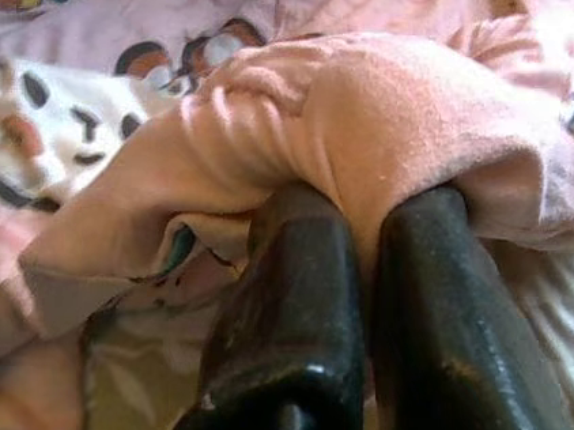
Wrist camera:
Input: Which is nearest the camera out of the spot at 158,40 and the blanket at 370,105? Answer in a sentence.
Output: The blanket at 370,105 is closer.
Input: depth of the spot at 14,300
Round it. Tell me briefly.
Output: Approximately 12 in.
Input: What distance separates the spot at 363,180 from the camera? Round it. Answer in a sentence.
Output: It's 3 in away.
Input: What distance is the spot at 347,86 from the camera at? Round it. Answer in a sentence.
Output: It's about 3 in away.
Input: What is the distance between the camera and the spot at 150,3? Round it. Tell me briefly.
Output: Depth: 21 in.
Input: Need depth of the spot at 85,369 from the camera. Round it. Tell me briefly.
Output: Roughly 14 in.
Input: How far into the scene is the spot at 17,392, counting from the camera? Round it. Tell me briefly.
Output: Roughly 13 in from the viewpoint.
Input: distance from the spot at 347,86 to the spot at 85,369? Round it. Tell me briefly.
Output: Around 13 in.
